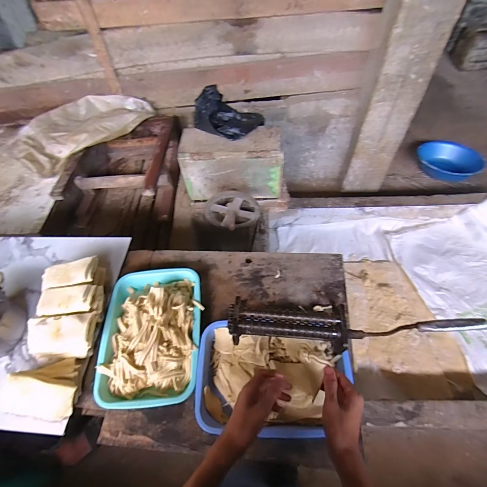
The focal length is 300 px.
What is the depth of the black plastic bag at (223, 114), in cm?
101.3
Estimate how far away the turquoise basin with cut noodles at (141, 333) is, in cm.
68.9
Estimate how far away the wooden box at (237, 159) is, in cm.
108.9
